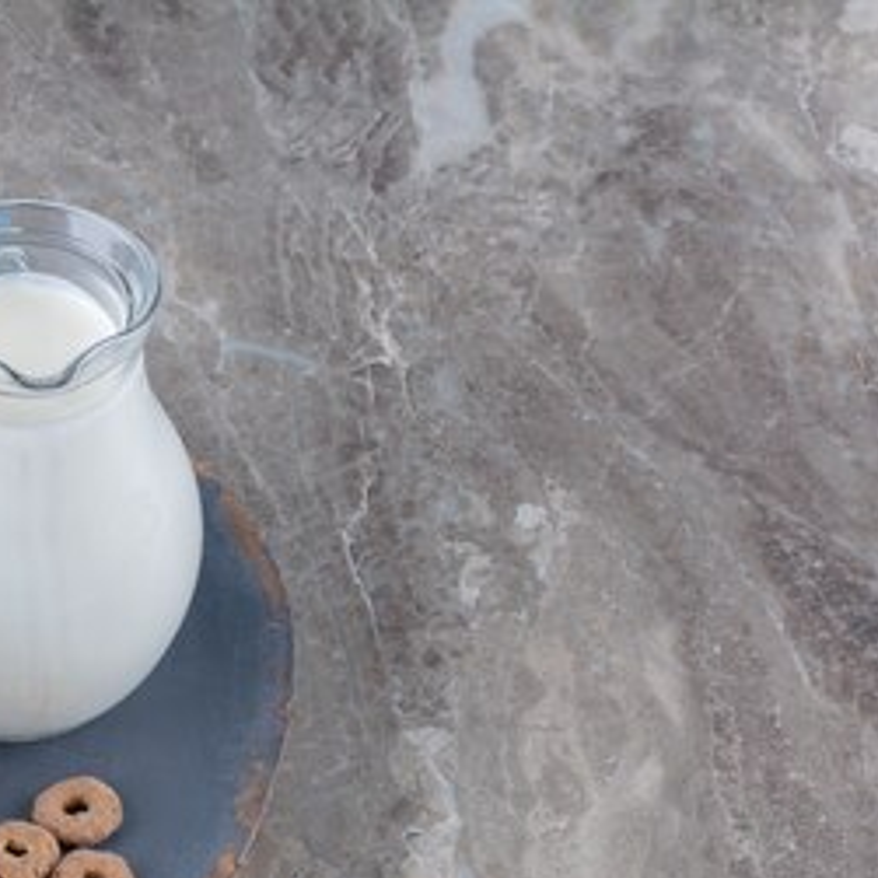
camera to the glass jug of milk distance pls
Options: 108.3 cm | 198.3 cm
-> 108.3 cm
